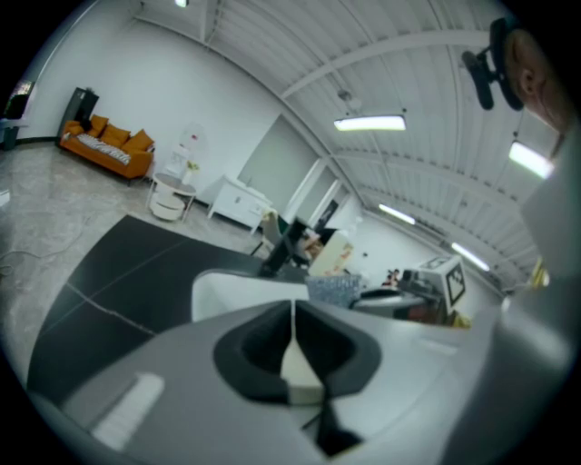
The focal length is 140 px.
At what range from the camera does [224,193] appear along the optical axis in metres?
2.182

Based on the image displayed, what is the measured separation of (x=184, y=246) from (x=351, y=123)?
8.140 ft

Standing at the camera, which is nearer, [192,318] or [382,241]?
[192,318]

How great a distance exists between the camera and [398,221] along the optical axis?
384.5 centimetres

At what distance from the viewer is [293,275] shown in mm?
470

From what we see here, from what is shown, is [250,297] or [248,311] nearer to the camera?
[248,311]

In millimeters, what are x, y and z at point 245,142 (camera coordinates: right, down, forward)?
(-882, -1723, 2250)

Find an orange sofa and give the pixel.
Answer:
(108, 144)

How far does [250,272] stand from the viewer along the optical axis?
0.333m

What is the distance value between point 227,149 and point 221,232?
151.8 centimetres

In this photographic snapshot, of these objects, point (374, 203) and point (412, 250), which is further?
point (374, 203)

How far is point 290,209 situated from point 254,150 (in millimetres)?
1669

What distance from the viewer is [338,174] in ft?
12.323

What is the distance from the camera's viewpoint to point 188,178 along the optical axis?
4.990 feet

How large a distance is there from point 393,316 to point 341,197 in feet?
15.560

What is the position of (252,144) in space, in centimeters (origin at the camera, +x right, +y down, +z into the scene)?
(-76.3, -171.5, 234.7)

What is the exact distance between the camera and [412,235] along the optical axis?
351.7cm

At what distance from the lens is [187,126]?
1590 millimetres
